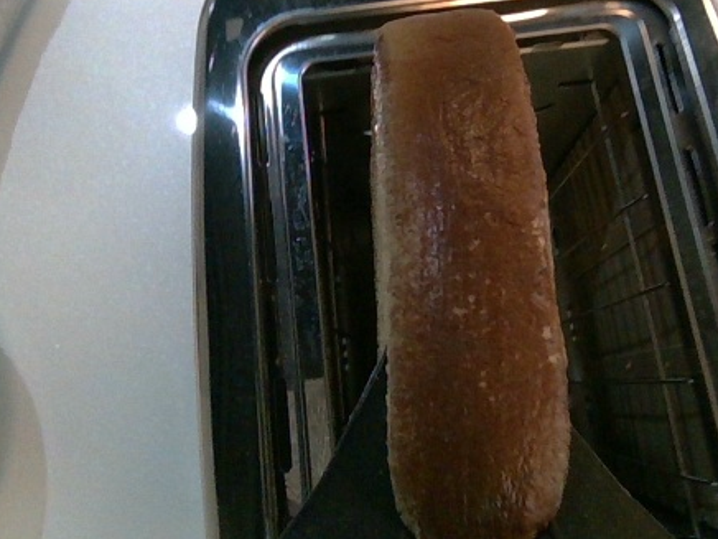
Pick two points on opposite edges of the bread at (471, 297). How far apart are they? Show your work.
True size ≈ 1.9 cm
Edges: (378, 306), (555, 290)
Apparent size = sqrt((555 - 378)^2 + (306 - 290)^2) = 178 px
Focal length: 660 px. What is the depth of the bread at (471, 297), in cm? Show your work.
Distance from the camera = focal length * true size / apparent size = 660 * 1.9 / 178 = 7.0 cm
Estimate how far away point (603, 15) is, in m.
0.185
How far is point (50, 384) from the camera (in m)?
0.337
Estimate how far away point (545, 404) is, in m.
0.064
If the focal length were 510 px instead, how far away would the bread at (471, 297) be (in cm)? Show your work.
Distance from the camera = focal length * true size / apparent size = 510 * 1.9 / 178 = 5.4 cm
